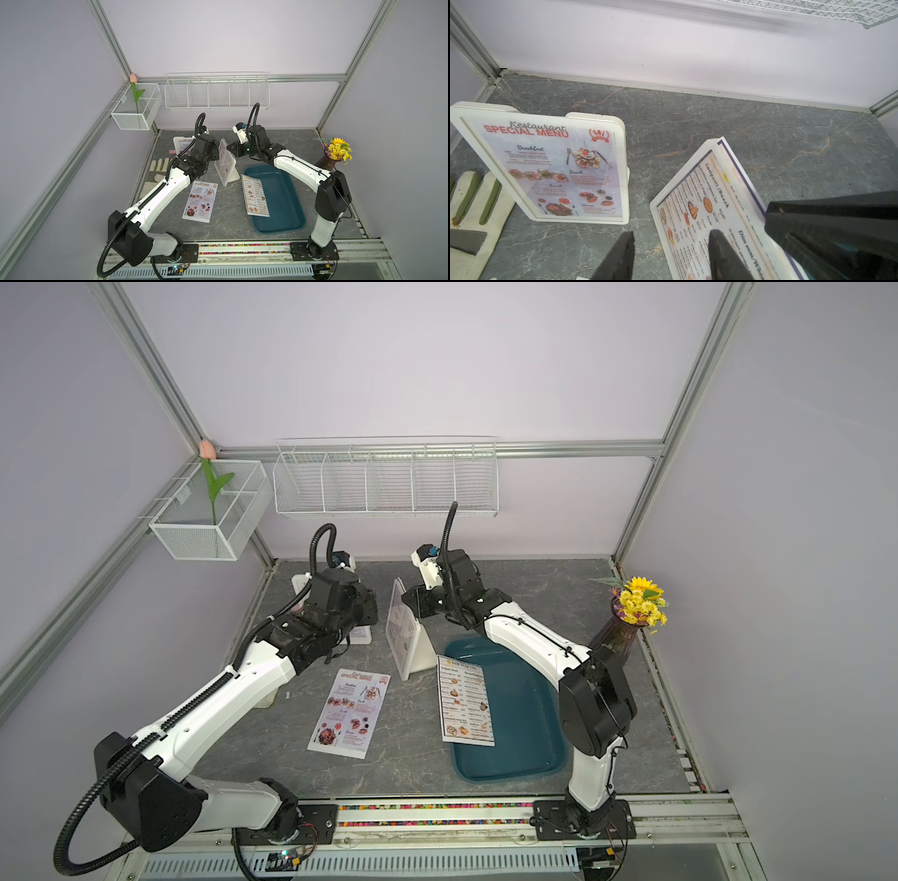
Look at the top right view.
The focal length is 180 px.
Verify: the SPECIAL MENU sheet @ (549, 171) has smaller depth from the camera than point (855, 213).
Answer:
nope
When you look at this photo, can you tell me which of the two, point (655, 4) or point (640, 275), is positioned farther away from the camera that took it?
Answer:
point (655, 4)
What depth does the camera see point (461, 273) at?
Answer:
252 mm
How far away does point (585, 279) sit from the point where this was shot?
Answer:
278 mm
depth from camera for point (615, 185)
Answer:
247 mm
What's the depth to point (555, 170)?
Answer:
220 mm
